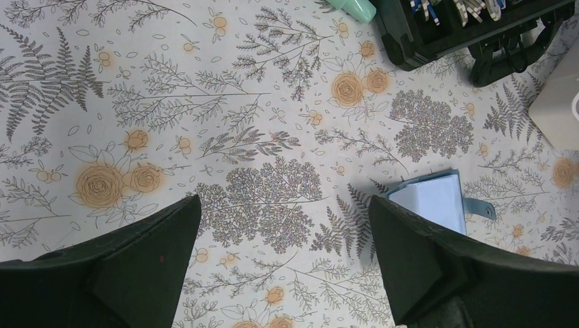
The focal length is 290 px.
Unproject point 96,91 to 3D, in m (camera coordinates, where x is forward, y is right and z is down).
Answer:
(0.278, -0.186, -0.073)

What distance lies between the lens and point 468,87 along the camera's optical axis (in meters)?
0.39

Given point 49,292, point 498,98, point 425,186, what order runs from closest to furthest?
point 49,292, point 425,186, point 498,98

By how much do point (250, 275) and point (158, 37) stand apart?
0.26m

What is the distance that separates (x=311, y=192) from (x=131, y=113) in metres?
0.20

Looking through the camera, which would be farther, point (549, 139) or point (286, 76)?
point (549, 139)

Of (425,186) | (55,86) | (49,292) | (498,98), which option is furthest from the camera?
(498,98)

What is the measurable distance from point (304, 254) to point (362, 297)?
9.6 cm

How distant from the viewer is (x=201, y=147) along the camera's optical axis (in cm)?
30.3

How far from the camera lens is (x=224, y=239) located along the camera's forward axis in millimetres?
312

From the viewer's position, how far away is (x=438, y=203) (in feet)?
1.20

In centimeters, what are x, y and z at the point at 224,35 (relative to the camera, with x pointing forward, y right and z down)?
(30.6, -6.9, -13.7)

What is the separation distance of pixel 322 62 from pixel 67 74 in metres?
0.26

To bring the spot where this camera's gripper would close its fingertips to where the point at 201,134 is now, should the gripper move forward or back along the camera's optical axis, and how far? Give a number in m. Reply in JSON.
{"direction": "forward", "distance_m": 0.154}

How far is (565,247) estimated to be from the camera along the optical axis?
1.440ft

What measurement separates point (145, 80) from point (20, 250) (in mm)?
194

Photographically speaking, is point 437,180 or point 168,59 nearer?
point 168,59

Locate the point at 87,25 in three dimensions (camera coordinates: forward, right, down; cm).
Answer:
(27.4, -19.2, -13.4)

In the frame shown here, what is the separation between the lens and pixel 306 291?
337 mm

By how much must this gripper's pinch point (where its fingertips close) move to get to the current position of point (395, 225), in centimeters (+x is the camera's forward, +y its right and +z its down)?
(-3.6, 4.3, 0.4)

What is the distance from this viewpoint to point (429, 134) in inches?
14.65

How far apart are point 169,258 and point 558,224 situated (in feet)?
1.82

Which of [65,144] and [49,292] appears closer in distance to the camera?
[49,292]

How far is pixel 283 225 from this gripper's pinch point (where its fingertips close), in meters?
0.18

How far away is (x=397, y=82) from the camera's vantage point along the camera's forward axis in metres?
0.36

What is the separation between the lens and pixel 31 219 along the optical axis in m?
0.27

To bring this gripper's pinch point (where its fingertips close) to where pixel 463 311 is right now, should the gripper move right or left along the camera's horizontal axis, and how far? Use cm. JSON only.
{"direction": "right", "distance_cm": 4.4}
